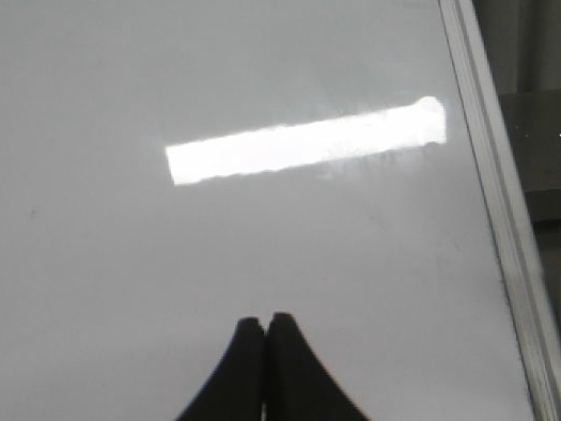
- further back: the spot at pixel (x=105, y=310) or the spot at pixel (x=478, y=60): spot at pixel (x=478, y=60)
- Distance (the spot at pixel (x=173, y=381), the spot at pixel (x=157, y=64)) (m): 0.19
- the spot at pixel (x=285, y=159) to the spot at pixel (x=478, y=60) straight line (m): 0.14
- the spot at pixel (x=173, y=381) distance from viewpoint (m): 0.26
- line length the spot at pixel (x=425, y=221) to the spot at pixel (x=105, y=310) (m): 0.18
- the spot at pixel (x=285, y=159) camera depth (m): 0.31
